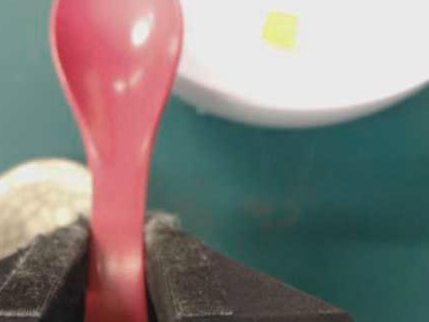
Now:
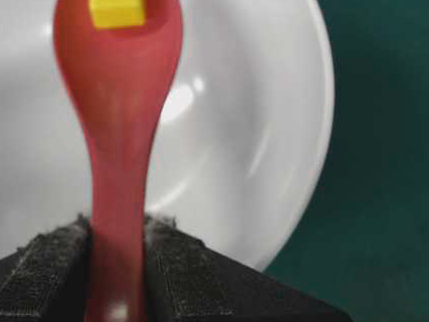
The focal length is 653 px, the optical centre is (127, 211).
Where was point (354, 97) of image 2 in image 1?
out of view
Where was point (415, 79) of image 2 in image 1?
out of view
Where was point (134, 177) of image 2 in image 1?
moved
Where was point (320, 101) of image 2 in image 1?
out of view
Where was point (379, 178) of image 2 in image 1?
out of view
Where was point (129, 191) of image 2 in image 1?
moved
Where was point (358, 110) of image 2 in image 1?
out of view
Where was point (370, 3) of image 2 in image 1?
out of view
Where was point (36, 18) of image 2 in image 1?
out of view
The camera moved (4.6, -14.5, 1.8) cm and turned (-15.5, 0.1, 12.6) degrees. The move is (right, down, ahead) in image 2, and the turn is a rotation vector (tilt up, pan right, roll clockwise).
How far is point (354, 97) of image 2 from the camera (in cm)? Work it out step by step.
Same point in image 1: out of view, so can't triangulate
Estimated depth ≈ 24.0 cm
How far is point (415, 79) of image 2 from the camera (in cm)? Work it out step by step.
Same point in image 1: out of view, so can't triangulate
Estimated depth ≈ 23.8 cm
